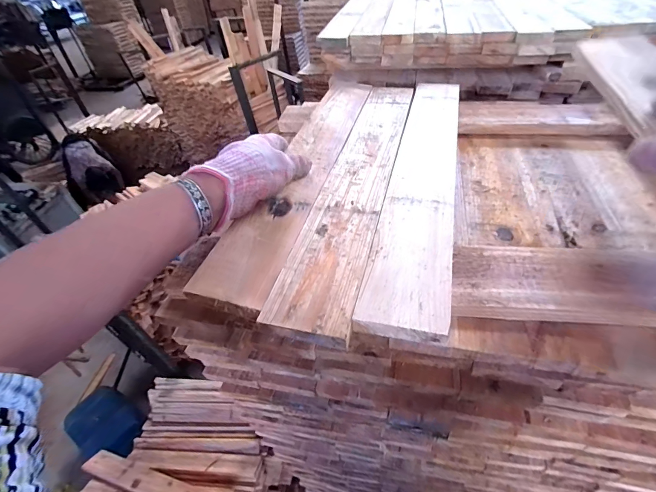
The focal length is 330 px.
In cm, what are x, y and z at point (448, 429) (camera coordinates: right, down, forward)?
(14.4, 21.8, 38.5)

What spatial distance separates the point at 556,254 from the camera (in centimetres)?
29.4

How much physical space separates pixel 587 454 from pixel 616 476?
74mm

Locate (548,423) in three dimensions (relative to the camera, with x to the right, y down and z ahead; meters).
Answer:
(0.232, 0.186, 0.333)

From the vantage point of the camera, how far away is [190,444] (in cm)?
127.4

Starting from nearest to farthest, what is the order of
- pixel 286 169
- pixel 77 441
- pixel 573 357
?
pixel 573 357 → pixel 286 169 → pixel 77 441

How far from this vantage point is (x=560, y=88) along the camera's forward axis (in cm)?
62.8

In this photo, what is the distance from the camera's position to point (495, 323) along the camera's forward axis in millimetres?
270

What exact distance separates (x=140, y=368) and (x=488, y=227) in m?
2.75

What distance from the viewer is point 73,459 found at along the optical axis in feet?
6.68

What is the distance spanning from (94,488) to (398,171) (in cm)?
144.4

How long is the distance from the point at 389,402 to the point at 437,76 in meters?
0.65

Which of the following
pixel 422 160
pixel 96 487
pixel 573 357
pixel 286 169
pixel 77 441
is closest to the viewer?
pixel 573 357

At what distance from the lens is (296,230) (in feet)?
1.08

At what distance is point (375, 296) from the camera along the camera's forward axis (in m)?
0.26

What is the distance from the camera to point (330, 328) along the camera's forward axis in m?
0.24

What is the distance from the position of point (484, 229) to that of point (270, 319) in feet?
0.81

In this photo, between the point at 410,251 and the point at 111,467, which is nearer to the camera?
the point at 410,251

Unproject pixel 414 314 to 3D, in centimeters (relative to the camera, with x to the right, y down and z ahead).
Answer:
(6.6, 5.1, 24.5)

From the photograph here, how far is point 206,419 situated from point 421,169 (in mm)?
1395

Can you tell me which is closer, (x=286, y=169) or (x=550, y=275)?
(x=550, y=275)

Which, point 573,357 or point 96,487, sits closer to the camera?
point 573,357

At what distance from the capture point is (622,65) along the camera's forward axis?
1.227 feet
